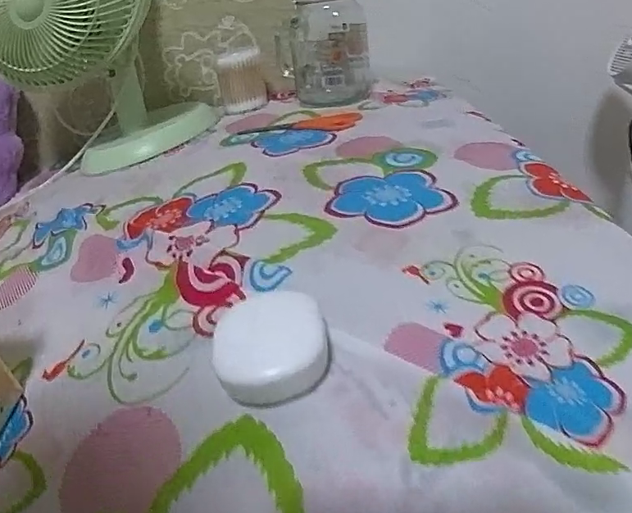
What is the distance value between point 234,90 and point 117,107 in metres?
0.140

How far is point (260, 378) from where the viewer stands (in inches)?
7.06

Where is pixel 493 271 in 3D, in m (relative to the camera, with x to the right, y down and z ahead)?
(0.084, 0.006, 0.232)

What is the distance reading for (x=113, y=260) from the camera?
323 mm

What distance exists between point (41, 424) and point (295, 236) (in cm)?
17.0

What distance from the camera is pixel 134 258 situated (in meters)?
0.315

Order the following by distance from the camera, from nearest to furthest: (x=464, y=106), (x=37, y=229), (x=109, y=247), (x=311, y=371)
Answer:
1. (x=311, y=371)
2. (x=109, y=247)
3. (x=37, y=229)
4. (x=464, y=106)

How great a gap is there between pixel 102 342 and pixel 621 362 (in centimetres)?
24.6

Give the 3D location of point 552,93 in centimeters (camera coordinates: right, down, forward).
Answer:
(33.6, -27.0, 68.8)

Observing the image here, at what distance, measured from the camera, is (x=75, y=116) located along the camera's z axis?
0.647 metres

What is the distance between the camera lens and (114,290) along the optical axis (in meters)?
0.288

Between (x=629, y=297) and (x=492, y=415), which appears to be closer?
(x=492, y=415)

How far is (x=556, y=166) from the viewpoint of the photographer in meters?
0.749

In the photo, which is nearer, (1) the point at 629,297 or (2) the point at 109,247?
(1) the point at 629,297

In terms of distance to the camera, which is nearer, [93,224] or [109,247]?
[109,247]

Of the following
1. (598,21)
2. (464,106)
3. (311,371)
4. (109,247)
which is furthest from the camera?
(598,21)

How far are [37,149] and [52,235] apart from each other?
35.2 cm

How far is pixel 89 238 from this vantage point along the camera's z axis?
14.45 inches

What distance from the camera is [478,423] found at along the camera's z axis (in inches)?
6.18

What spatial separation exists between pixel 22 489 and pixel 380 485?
0.507ft

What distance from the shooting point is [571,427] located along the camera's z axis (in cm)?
14.6

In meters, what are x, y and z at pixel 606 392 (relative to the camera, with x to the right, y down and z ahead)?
(0.105, 0.047, 0.157)

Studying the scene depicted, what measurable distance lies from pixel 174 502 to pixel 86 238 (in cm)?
26.9
